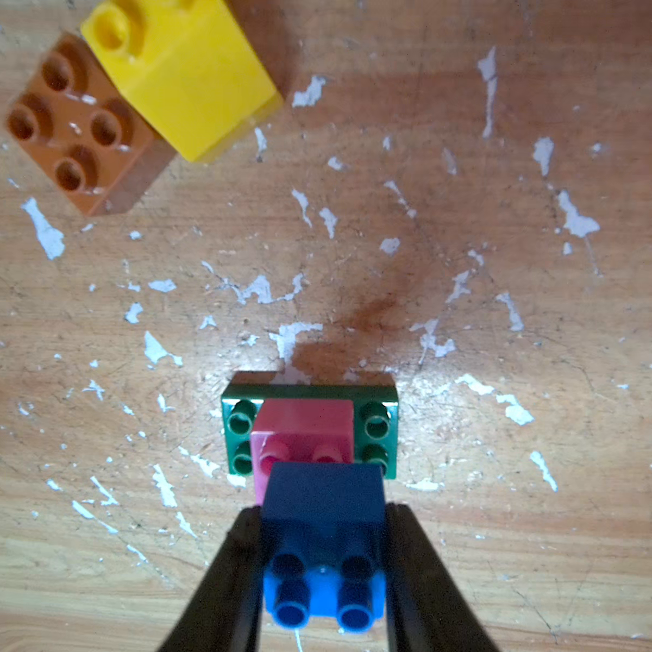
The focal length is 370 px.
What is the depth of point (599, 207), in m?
0.11
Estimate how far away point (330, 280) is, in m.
0.13
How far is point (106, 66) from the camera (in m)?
0.09
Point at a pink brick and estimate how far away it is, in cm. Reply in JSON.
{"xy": [301, 428], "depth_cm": 11.3}
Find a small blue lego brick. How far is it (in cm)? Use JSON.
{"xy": [323, 517], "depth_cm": 8.3}
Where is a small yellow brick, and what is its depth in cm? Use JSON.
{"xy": [179, 60], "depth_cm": 8.8}
